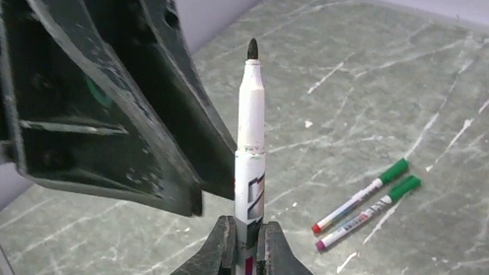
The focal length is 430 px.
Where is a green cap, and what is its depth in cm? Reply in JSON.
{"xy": [409, 183], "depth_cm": 49.1}
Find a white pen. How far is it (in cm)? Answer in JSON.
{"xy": [249, 156], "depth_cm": 13.6}
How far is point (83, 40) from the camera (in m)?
0.144
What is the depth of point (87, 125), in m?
0.158
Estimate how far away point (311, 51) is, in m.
0.710
